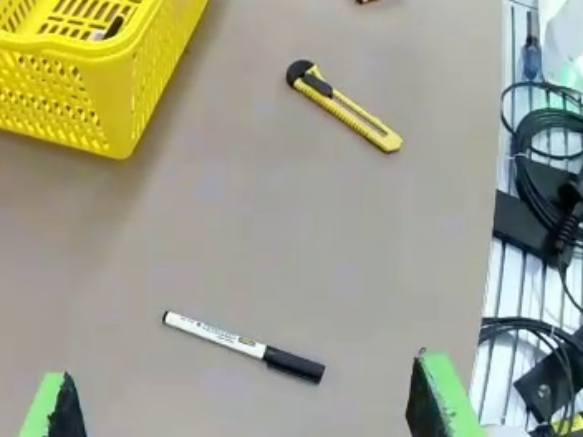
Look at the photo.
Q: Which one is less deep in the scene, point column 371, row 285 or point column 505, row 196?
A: point column 371, row 285
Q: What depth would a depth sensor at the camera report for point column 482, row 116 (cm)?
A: 62.8 centimetres
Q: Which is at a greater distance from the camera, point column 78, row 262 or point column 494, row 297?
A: point column 494, row 297
